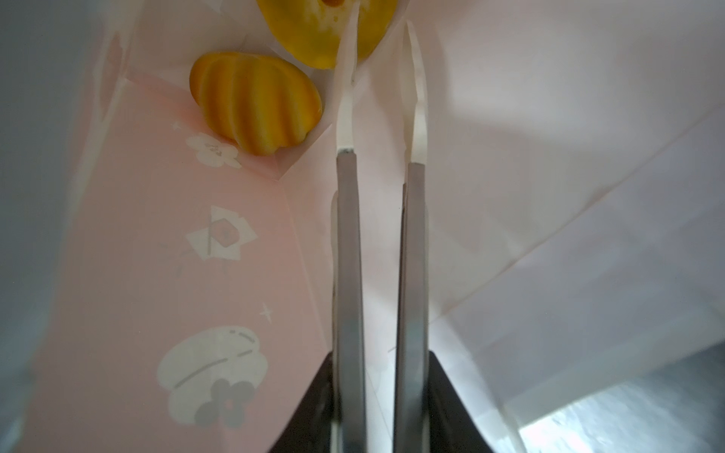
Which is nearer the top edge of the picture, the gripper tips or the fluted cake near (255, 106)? The fluted cake near (255, 106) is closer to the top edge than the gripper tips.
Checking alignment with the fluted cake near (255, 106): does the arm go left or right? The lateral correction needed for the fluted cake near (255, 106) is to the left.
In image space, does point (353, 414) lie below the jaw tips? Yes.
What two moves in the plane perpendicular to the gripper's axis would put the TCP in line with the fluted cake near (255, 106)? To line the gripper up with the fluted cake near (255, 106) in its own frame, it should move 9.0 cm to the left and 7.3 cm up.
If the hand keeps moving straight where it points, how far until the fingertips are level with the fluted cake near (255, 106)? For the fingertips to be even with the fluted cake near (255, 106), the arm must advance 14.4 cm.
